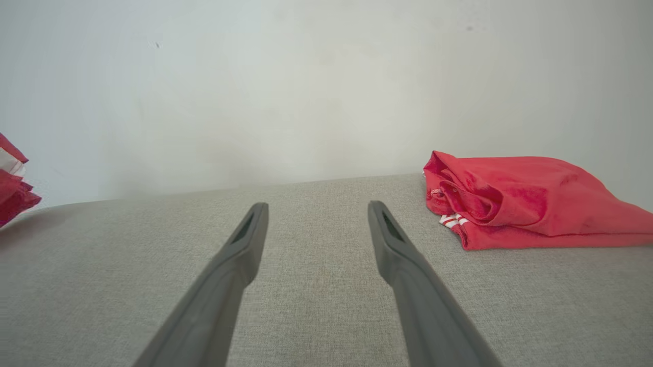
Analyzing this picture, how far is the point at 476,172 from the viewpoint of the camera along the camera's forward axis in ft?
0.953

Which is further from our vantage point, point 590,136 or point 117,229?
point 590,136

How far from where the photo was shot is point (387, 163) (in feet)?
1.794

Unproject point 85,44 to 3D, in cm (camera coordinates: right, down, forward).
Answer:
(-47.4, -27.7, 46.6)

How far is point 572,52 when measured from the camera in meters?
0.425

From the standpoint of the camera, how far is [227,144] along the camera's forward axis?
54.6cm

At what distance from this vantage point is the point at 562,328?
164mm

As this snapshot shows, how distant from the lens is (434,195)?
0.943 ft

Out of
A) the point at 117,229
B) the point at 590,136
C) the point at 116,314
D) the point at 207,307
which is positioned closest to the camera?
the point at 207,307

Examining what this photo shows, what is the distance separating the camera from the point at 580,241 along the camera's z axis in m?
0.225

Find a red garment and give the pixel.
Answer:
(525, 199)

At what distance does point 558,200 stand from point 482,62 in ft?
1.052

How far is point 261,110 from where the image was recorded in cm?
50.9

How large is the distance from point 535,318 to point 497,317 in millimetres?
27

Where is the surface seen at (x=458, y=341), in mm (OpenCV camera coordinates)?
(30, 36, 55)

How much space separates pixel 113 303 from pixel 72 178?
23.61 inches

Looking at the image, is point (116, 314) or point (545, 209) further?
point (545, 209)

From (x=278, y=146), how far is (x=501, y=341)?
478 millimetres
